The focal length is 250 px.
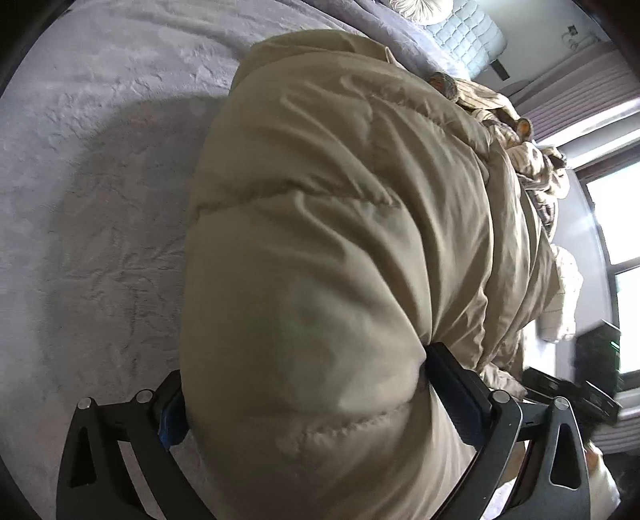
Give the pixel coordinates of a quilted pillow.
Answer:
(464,31)

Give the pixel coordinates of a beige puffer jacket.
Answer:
(340, 199)

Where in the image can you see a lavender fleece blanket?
(100,159)

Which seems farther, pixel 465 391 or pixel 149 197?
pixel 149 197

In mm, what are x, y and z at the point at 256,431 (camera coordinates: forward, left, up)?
(61, 20, -47)

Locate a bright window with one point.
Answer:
(616,223)

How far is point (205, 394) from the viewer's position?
6.5 cm

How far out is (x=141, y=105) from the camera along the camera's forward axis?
0.133 m

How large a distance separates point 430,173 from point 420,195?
14mm

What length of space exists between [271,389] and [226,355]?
1.6cm

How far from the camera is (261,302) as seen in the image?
66mm

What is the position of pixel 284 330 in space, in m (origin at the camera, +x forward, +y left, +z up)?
(0.064, 0.010, -0.015)

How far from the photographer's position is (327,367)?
0.214 ft

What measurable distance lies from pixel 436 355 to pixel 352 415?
0.048m

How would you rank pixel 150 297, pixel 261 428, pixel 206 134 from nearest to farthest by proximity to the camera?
pixel 261 428
pixel 150 297
pixel 206 134

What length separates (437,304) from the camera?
95 millimetres

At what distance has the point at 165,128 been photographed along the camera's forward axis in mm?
141

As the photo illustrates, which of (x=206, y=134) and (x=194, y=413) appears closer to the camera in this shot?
(x=194, y=413)

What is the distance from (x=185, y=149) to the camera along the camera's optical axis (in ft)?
0.479

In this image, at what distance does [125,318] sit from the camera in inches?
4.27

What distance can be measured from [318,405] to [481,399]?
0.056m
